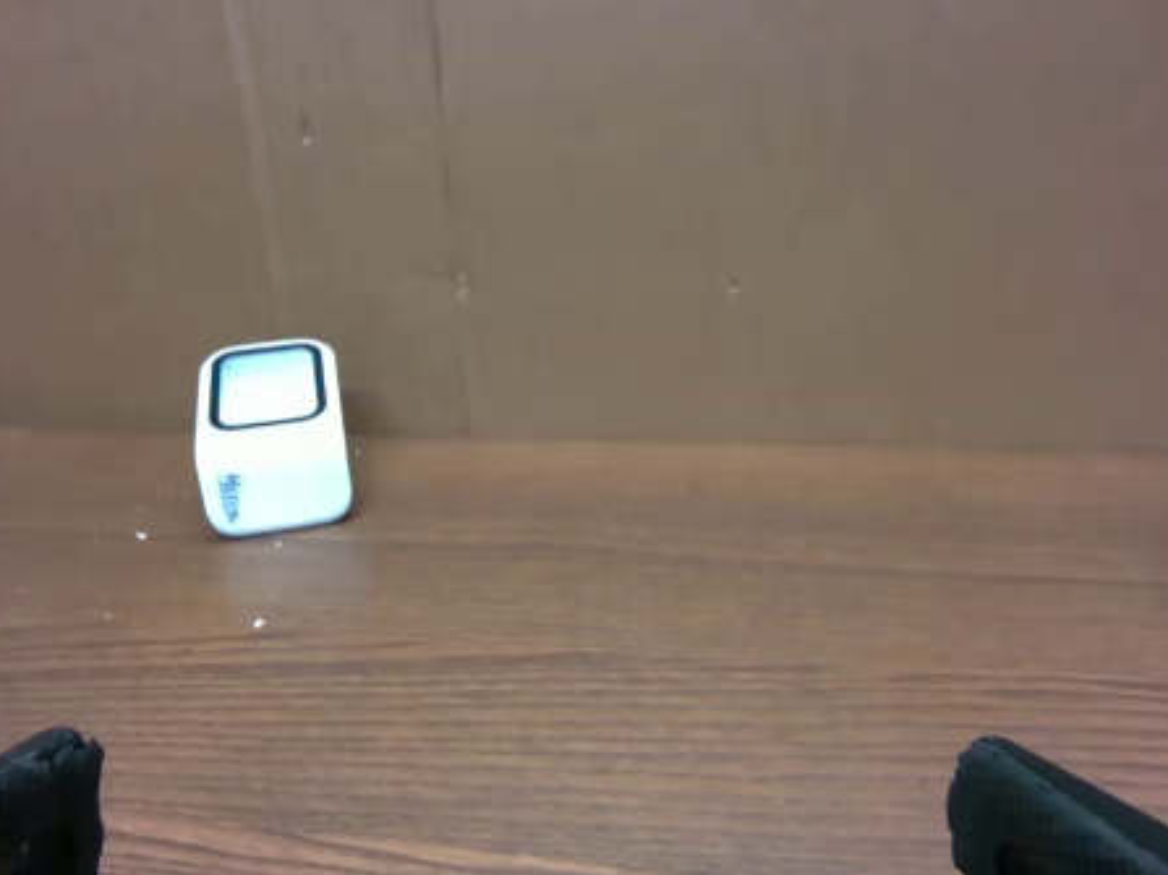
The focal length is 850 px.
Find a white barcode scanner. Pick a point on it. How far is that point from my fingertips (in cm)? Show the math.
Where the fingertips would meet: at (544, 778), depth ≈ 9.5 cm
White barcode scanner: at (273, 453), depth ≈ 51.0 cm
Forward = object depth - fingertip depth = 51.0 - 9.5 = 41.5 cm
Right of the fingertips ≈ -16.4 cm
Down from the fingertips ≈ -4.3 cm
Straight-line distance = sqrt(forward^2 + right^2 + down^2) = sqrt(41.5^2 + (-16.4)^2 + (-4.3)^2) = 44.8 cm
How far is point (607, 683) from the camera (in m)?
0.388
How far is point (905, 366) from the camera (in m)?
0.578
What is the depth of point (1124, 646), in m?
0.393
